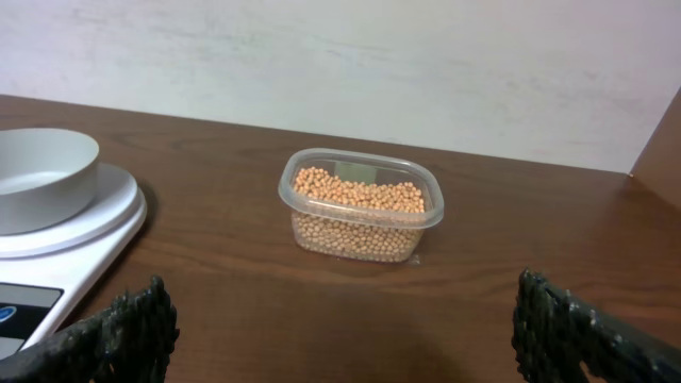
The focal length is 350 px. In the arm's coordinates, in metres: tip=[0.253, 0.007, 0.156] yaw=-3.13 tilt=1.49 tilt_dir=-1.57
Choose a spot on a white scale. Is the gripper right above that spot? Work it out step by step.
White scale: pixel (57, 256)
Where the gripper would land: below the image
Gap right in the image ≈ -0.217 m
Gap up in the image ≈ 0.149 m
Image right, in the arm's axes = (cos(yaw), sin(yaw)) = (cos(-3.13), sin(-3.13)) = (-1.000, -0.012)
Image up, in the arm's axes = (-sin(yaw), cos(yaw)) = (0.012, -1.000)
Move = gap right × image right + gap up × image up = -0.217 × (-1.000, -0.012) + 0.149 × (0.012, -1.000) = (0.219, -0.146) m
New position = tip + move = (0.253, 0.007) + (0.219, -0.146) = (0.472, -0.139) m
Distance to move = √(0.219² + (-0.146)²) = 0.263 m
Lined up (within 0.02 m)? 0.263 ≥ 0.02, so no
